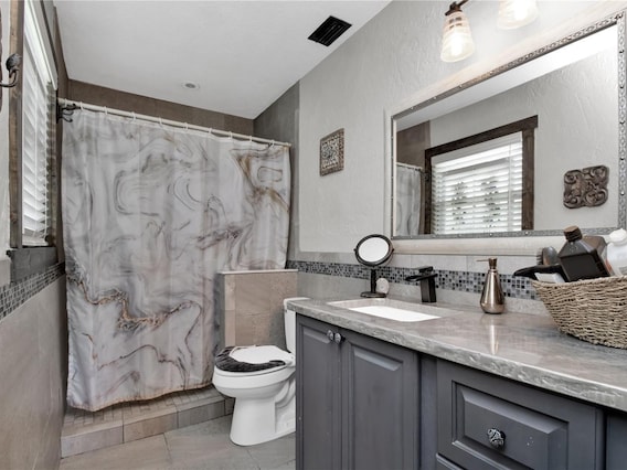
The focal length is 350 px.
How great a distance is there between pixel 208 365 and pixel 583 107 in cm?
248

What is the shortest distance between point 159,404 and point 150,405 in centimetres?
5

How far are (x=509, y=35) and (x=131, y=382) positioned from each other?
2.69 metres

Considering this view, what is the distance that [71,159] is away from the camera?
2.04 m

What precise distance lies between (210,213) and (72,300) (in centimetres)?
98

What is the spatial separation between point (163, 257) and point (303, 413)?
143cm

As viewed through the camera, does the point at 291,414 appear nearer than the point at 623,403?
No

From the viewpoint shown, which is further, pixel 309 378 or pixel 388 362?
pixel 309 378

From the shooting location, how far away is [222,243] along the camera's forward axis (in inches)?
99.4

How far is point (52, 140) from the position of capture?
1.91 meters

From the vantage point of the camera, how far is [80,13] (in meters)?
1.90

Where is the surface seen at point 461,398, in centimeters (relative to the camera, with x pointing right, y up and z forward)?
(34, -38, 80)

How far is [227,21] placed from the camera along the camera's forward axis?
2.00 m

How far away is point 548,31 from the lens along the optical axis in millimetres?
1200

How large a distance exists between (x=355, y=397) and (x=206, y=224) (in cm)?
172

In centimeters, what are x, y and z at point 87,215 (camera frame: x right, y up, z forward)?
(-134, 11, 205)

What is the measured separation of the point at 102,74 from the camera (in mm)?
2547

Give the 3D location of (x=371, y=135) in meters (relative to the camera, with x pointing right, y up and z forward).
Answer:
(0.33, 0.57, 1.97)

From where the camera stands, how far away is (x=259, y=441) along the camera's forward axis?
6.67 feet

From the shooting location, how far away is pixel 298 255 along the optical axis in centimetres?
268

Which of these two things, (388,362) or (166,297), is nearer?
(388,362)

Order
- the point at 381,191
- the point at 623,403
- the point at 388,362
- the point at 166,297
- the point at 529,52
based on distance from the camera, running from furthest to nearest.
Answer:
the point at 166,297
the point at 381,191
the point at 529,52
the point at 388,362
the point at 623,403

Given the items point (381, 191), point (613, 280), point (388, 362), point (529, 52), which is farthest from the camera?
point (381, 191)
